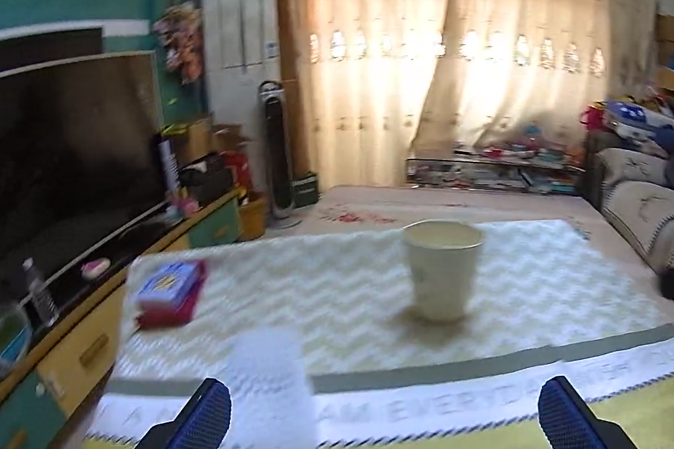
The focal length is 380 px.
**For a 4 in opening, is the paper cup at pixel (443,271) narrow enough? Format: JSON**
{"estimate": true}

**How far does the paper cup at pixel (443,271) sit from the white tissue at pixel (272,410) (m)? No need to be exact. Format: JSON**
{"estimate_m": 0.19}

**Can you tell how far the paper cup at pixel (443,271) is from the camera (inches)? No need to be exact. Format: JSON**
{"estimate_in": 13}

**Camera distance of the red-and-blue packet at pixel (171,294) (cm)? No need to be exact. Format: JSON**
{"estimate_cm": 36}

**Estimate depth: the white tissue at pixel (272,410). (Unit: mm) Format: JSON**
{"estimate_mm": 252}

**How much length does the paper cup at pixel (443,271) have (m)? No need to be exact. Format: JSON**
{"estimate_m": 0.10}

